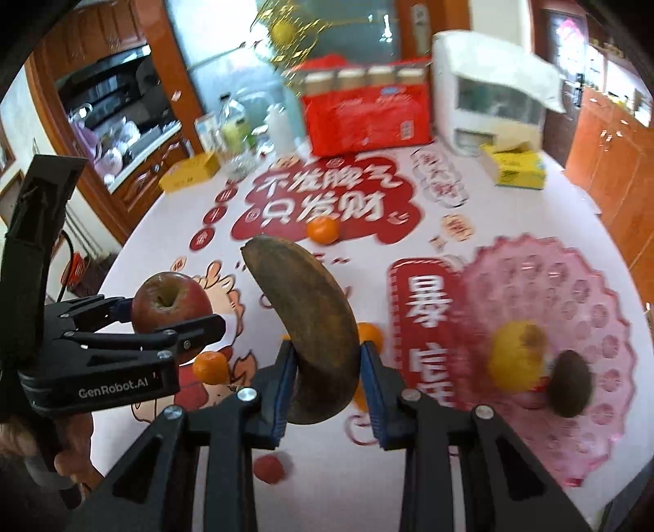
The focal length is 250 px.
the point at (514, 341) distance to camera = 16.7 cm
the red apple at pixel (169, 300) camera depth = 14.3 cm
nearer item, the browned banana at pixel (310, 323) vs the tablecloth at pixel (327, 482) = The browned banana
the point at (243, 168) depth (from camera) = 53.2 cm
